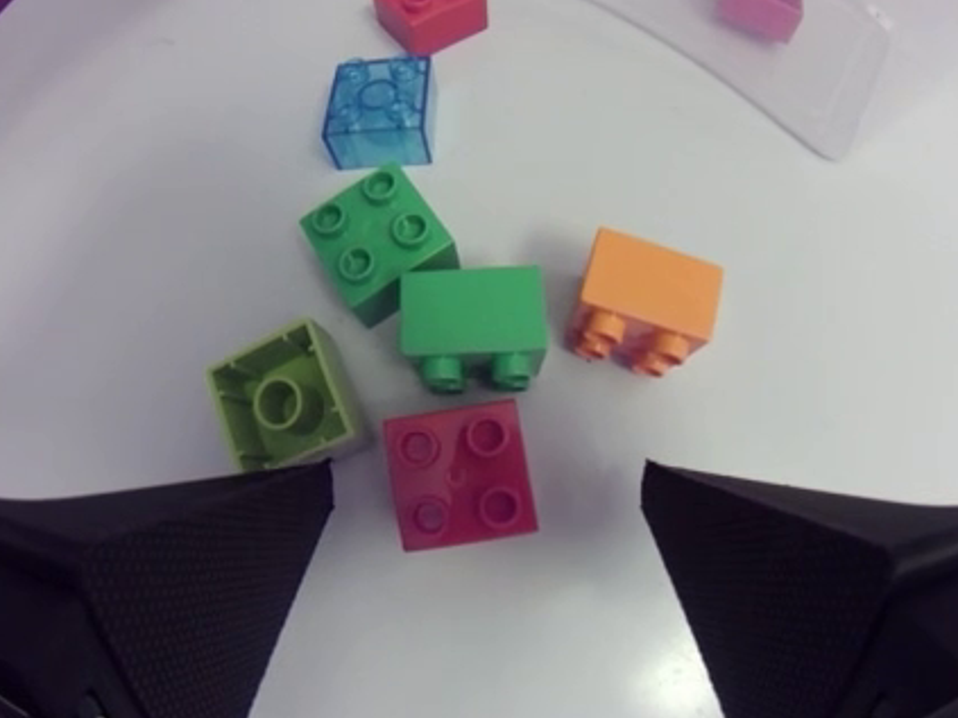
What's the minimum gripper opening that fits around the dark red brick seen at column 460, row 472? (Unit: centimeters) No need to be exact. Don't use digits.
Three centimetres.
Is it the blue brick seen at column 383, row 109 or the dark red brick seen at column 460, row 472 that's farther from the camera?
The blue brick.
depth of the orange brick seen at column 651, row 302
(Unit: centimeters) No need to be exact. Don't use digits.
Eleven centimetres.
